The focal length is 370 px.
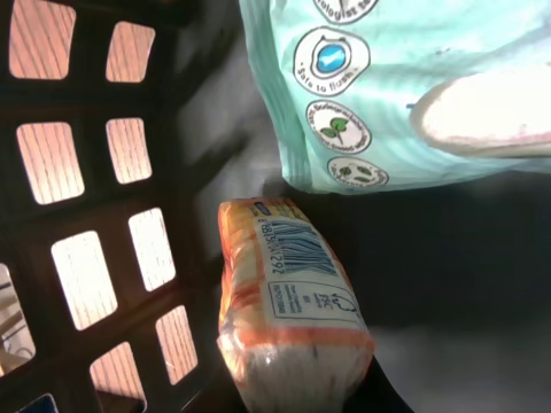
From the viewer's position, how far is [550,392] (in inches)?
4.05

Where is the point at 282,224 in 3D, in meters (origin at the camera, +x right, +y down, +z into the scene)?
(0.002, 0.005, 0.100)

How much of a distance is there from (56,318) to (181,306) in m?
0.042

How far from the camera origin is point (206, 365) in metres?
0.142

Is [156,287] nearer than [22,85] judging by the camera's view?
No

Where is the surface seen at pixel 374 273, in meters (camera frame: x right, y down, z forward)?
(0.032, 0.021, 0.117)

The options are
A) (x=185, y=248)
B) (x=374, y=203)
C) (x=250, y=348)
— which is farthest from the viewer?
(x=185, y=248)

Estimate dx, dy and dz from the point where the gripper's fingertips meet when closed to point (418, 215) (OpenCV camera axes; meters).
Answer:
(0.037, -0.031, 0.011)

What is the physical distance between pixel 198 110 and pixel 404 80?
8.0 centimetres

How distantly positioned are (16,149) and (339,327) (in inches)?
3.27

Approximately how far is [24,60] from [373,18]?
0.077 metres

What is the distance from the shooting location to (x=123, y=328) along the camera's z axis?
0.372 feet

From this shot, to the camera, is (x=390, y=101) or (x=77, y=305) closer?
(x=390, y=101)

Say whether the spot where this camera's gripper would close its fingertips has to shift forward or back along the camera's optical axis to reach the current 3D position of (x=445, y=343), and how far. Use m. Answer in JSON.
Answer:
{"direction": "forward", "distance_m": 0.018}

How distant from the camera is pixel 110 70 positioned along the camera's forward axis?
0.339ft

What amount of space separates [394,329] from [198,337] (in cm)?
7.0

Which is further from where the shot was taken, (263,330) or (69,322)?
(69,322)

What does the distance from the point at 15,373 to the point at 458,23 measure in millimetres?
117

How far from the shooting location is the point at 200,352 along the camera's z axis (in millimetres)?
139

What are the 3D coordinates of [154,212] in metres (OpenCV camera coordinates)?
(-0.039, 0.002, 0.123)

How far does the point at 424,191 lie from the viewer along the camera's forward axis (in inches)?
4.05

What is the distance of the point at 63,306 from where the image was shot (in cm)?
9.9

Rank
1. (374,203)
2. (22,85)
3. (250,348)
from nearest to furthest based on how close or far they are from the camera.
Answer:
(250,348) < (22,85) < (374,203)

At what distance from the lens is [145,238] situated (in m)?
0.120

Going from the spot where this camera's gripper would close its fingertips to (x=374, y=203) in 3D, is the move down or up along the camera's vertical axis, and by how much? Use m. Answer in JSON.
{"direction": "up", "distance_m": 0.035}

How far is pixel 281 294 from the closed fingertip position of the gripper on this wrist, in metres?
0.028

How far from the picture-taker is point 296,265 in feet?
0.270
